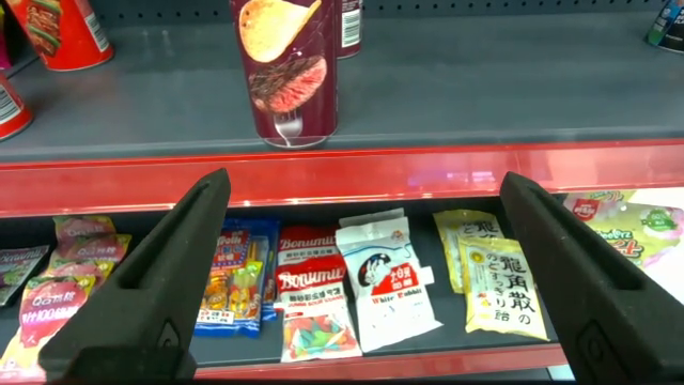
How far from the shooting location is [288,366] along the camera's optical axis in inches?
22.06

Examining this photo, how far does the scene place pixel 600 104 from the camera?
309 mm

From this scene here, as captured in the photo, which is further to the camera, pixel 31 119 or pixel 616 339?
pixel 31 119

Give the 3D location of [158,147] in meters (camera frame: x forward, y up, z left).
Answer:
(0.267, 0.039, 0.135)

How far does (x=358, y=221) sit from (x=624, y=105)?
0.463m

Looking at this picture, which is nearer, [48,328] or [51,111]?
[51,111]

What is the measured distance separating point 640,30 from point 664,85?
16.9 cm

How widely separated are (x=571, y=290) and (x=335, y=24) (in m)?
0.195

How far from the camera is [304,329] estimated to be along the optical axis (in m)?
0.578

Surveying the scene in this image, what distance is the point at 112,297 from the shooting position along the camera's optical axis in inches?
3.06

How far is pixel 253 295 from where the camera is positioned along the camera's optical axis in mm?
610

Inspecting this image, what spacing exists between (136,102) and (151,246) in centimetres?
28.2

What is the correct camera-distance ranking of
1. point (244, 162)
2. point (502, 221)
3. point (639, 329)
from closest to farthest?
point (639, 329), point (244, 162), point (502, 221)

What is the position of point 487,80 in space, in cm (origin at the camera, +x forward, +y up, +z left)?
(34.4, 11.6, -15.0)

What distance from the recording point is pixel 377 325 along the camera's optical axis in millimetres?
579

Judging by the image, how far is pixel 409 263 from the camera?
2.060 feet

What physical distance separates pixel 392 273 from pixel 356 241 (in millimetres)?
89

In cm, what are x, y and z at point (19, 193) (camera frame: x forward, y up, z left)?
(26.6, 0.4, 23.8)

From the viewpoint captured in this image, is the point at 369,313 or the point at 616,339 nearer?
the point at 616,339

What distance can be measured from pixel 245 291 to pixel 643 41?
0.666 meters

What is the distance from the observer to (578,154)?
267 mm

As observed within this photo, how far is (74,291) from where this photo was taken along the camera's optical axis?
0.616 metres

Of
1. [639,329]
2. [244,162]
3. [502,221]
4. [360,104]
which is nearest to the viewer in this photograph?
[639,329]
